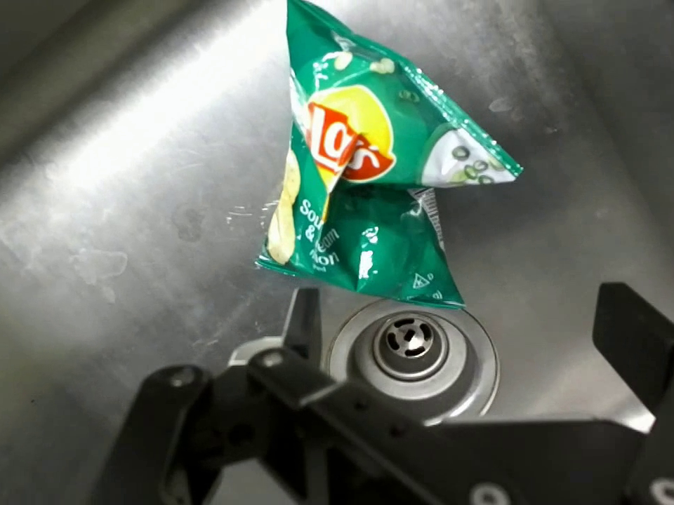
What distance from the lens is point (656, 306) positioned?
11.81 inches

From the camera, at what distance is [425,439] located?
80 millimetres

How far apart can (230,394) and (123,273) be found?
0.249 meters

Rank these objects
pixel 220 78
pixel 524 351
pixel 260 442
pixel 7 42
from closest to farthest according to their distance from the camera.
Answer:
1. pixel 260 442
2. pixel 7 42
3. pixel 220 78
4. pixel 524 351

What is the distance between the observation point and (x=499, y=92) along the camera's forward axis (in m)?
0.275

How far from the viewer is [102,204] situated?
317 mm

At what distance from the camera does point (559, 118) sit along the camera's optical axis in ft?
0.898

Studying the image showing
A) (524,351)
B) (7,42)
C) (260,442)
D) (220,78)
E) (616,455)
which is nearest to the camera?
(616,455)

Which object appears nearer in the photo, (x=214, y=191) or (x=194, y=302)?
(x=214, y=191)

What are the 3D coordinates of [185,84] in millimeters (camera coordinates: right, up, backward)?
(-84, 94, -289)

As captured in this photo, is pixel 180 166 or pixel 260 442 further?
pixel 180 166

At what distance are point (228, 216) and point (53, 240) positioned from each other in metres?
0.111

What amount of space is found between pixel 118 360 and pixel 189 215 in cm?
11.7

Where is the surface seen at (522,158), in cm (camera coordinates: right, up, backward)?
(10.6, 5.3, -28.6)

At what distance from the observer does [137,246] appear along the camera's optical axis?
0.326 meters

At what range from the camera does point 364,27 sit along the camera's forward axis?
27.2 cm

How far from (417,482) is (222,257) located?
10.57 inches

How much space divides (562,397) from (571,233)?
4.61 inches

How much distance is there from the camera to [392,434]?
8.3 centimetres

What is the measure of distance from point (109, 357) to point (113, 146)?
14.3cm

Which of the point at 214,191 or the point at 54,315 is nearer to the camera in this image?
the point at 214,191

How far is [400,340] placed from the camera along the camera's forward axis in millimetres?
368

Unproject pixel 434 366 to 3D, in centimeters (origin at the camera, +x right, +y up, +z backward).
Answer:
(7.1, -8.3, -37.0)
